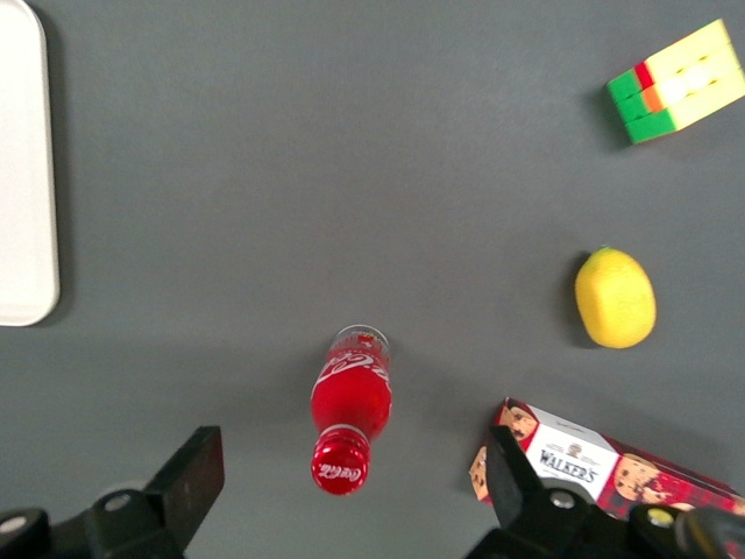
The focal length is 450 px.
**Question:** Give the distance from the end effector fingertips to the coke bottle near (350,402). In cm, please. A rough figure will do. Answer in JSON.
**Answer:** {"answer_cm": 11}

